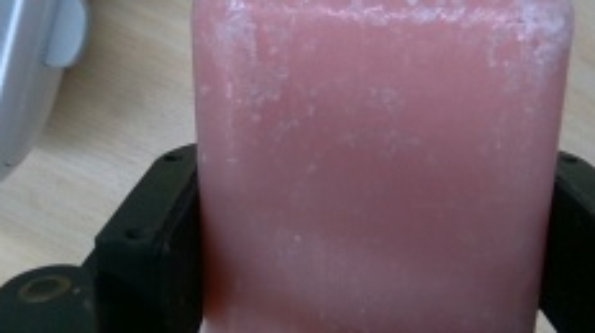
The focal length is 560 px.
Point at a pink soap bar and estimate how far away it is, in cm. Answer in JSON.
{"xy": [380, 73], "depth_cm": 7.3}
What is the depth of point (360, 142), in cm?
7.6
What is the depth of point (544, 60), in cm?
7.1
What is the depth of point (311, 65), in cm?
7.3
